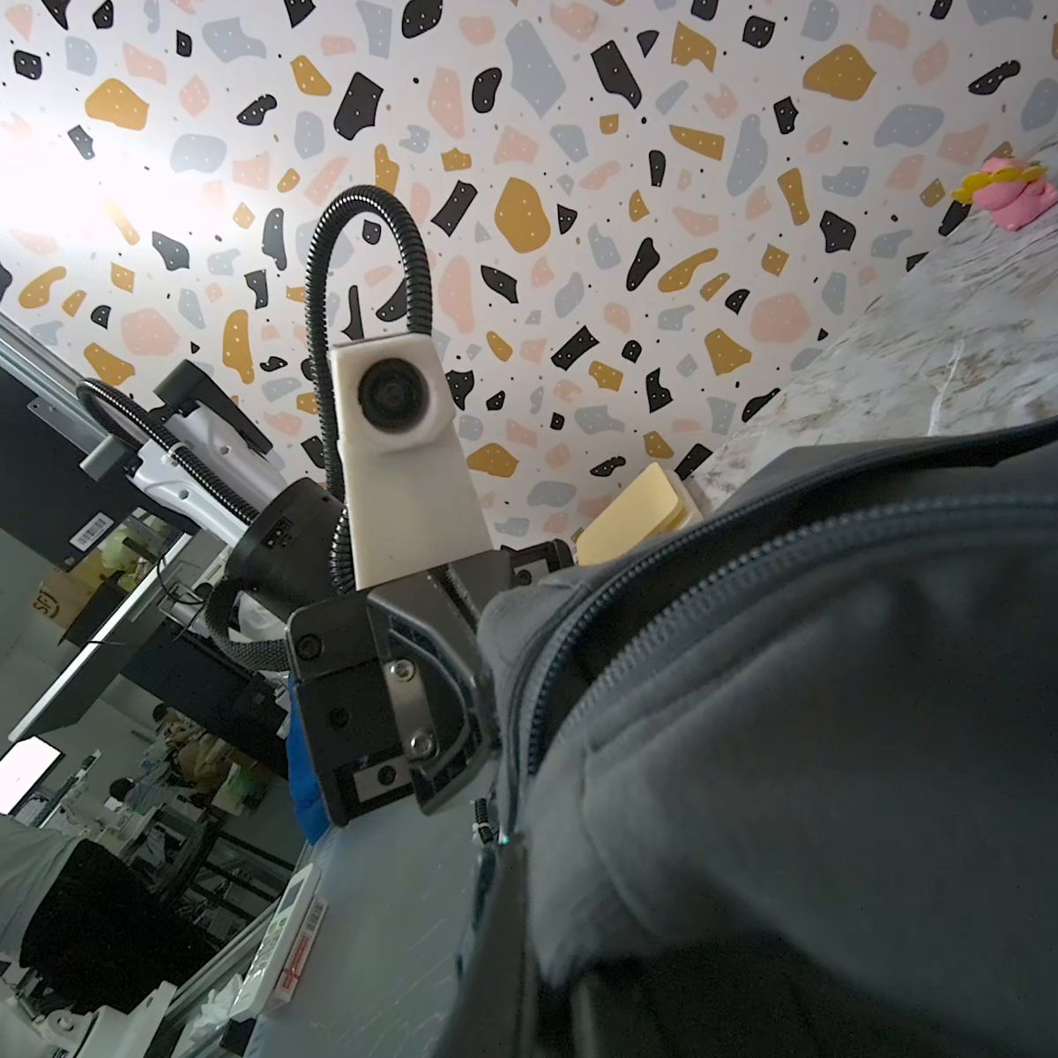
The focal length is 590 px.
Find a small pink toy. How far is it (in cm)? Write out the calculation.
Position in the image: (1008, 189)
Endpoints: (983, 164), (1030, 220)
Apparent size = sqrt((1030 - 983)**2 + (220 - 164)**2) = 73 px
Actual size ~ 5.6 cm
Distance from the camera = focal length * actual size / apparent size = 590 * 5.6 / 73 = 45.3 cm
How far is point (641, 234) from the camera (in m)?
0.621
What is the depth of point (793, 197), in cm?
60.1
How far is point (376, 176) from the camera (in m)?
0.611
